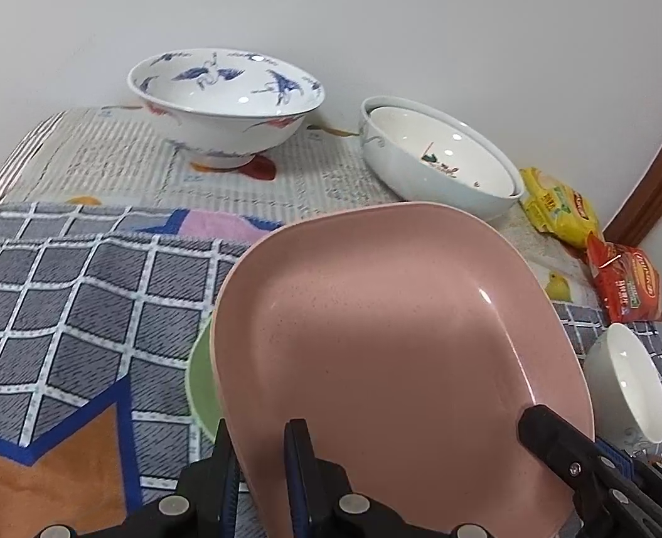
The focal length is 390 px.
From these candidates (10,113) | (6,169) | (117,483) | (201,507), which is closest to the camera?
(201,507)

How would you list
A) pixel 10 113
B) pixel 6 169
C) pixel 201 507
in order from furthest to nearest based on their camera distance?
pixel 10 113, pixel 6 169, pixel 201 507

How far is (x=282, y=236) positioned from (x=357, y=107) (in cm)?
38.6

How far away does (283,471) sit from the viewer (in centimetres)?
10.8

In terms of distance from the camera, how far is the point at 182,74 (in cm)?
35.9

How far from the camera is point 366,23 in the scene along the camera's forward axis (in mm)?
390

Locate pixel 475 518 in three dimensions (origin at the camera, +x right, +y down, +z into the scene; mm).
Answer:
(63, 94, 122)

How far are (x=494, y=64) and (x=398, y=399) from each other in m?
0.485

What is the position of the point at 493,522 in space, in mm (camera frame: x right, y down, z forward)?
(71, 96, 122)

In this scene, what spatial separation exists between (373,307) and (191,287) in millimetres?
131

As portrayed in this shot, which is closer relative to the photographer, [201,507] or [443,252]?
[201,507]

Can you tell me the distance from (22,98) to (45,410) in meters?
0.440

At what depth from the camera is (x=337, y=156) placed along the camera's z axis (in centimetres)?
43.1

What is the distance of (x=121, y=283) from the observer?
21.8cm

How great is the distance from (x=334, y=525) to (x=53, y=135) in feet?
1.453

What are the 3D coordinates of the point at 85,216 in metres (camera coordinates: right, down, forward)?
(-0.186, -0.048, 0.255)

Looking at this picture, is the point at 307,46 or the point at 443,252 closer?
the point at 443,252

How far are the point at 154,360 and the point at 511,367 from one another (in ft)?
0.623

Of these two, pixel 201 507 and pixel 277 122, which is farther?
pixel 277 122

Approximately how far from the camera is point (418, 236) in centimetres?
16.9

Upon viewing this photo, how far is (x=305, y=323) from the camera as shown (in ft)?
0.476

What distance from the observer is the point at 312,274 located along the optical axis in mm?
152

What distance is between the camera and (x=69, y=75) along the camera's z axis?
349 millimetres
